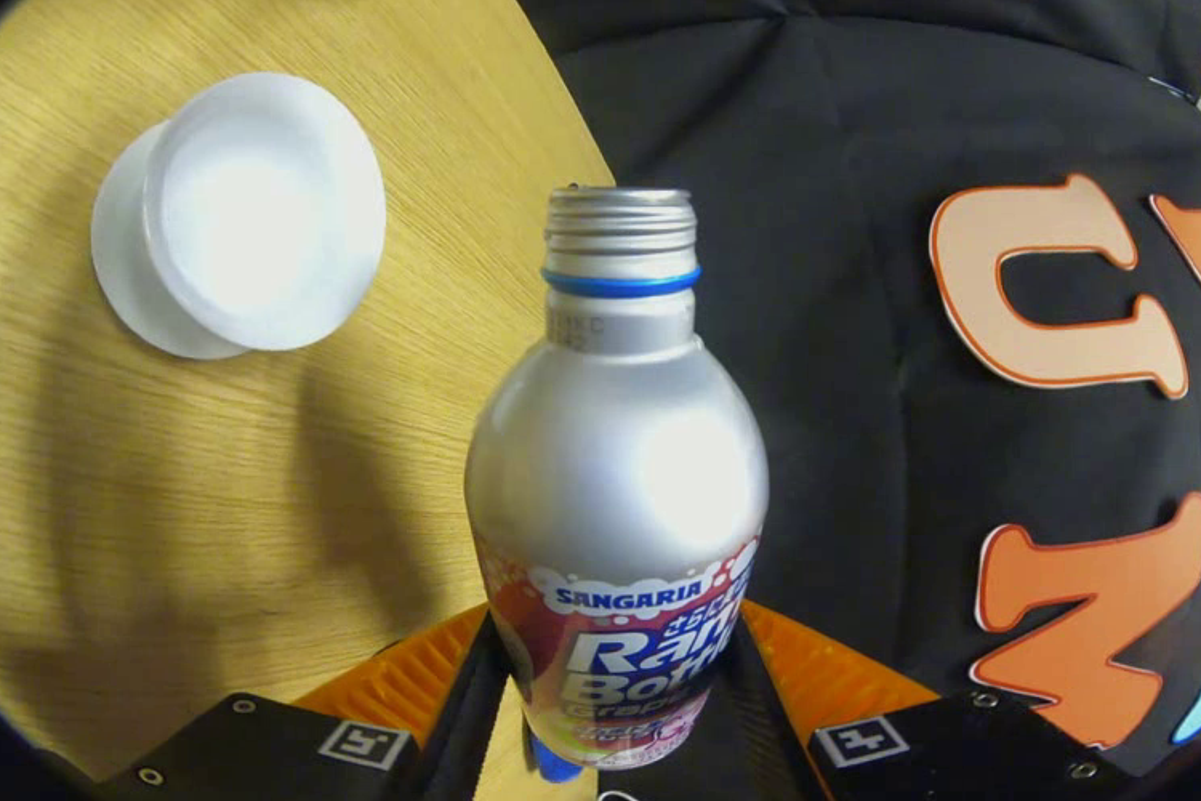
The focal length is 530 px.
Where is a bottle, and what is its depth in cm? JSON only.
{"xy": [614, 450], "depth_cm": 8.4}
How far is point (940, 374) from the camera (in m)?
0.487
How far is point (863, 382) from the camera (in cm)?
54.1
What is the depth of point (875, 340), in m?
0.530
